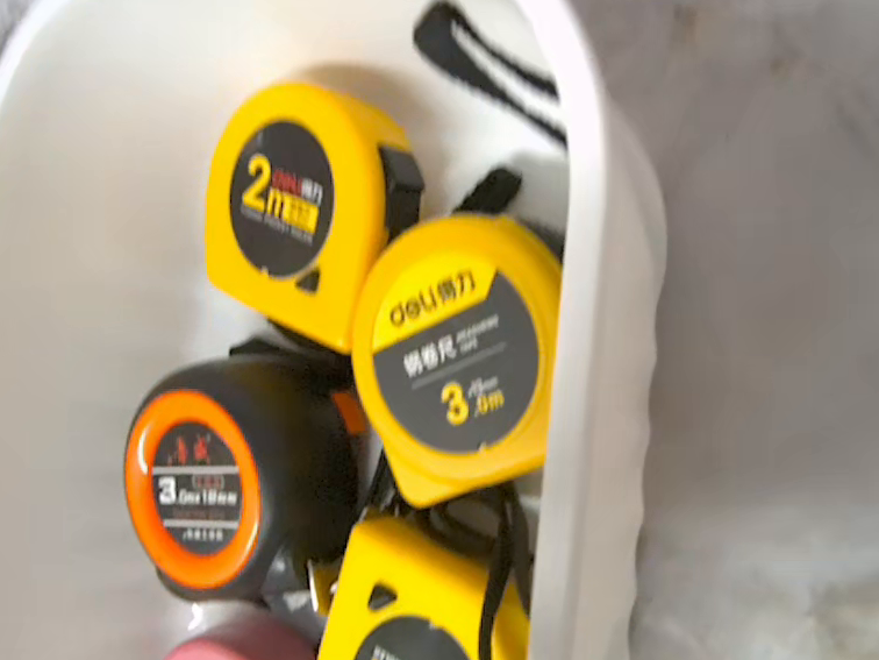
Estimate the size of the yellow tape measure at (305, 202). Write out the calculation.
Real size: about 5.4 cm
Endpoints: (251, 306), (359, 101)
Size in the image = sqrt((359 - 251)^2 + (306 - 101)^2) = 232 px
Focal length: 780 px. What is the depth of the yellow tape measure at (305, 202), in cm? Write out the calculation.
Distance = focal length * real size / size in the image = 780 * 5.4 / 232 = 18.2 cm
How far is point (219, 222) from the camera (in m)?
0.20
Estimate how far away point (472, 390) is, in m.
0.16
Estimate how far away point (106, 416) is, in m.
0.22
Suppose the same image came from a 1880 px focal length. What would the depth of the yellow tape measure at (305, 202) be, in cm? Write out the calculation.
Distance = focal length * real size / size in the image = 1880 * 5.4 / 232 = 43.8 cm
